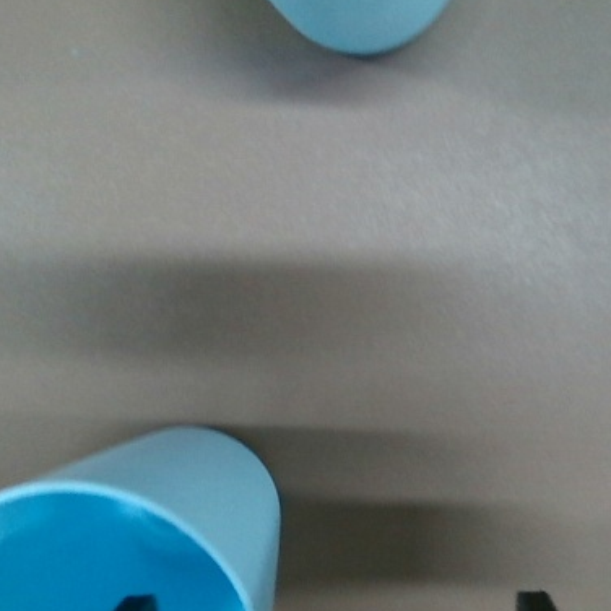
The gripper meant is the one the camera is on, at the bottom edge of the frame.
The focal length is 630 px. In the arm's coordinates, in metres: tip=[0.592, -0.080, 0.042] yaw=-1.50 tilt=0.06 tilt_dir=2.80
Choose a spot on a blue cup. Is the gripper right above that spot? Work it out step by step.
Blue cup: at (169, 514)
Spot straight below the gripper: (350, 529)
Gap right in the image ≈ -0.033 m
Gap up in the image ≈ 0.034 m
Image right, in the arm's axes = (cos(yaw), sin(yaw)) = (cos(-1.50), sin(-1.50)) = (0.071, -0.997)
Image up, in the arm's axes = (-sin(yaw), cos(yaw)) = (0.997, 0.071)
Move = gap right · image right + gap up · image up = -0.033 · (0.071, -0.997) + 0.034 · (0.997, 0.071) = (0.032, 0.035) m
New position = tip + move = (0.592, -0.080) + (0.032, 0.035) = (0.624, -0.045) m
Distance to move = √(0.032² + 0.035²) = 0.047 m
Lined up (within 0.02 m)? 0.047 ≥ 0.02, so no
